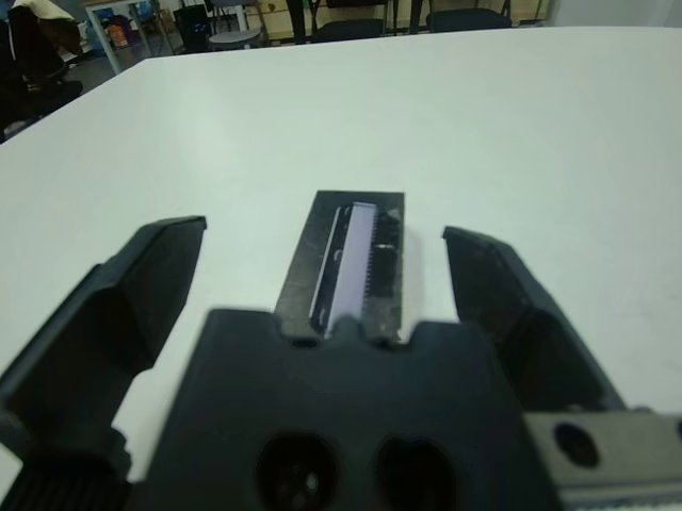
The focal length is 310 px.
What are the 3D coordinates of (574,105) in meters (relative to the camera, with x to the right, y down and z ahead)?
(0.240, -0.144, 0.295)

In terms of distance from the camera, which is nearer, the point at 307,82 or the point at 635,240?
the point at 635,240

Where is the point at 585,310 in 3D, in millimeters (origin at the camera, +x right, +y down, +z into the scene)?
(127, 26, 150)

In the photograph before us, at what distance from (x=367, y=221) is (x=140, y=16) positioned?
4685mm

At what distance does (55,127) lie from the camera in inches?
19.13

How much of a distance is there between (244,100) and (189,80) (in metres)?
0.199

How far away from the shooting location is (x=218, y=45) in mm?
2259

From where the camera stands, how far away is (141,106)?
0.486 m

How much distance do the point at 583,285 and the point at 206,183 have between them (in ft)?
0.941

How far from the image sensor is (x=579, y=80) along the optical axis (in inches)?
13.14

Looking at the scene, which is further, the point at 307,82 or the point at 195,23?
the point at 195,23

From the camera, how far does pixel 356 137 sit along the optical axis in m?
0.313

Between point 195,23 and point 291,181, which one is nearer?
point 291,181

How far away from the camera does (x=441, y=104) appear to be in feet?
1.102

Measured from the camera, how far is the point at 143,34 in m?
3.522

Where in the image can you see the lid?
[352, 256]

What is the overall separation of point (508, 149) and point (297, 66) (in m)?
0.392

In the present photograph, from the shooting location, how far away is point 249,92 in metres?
0.460
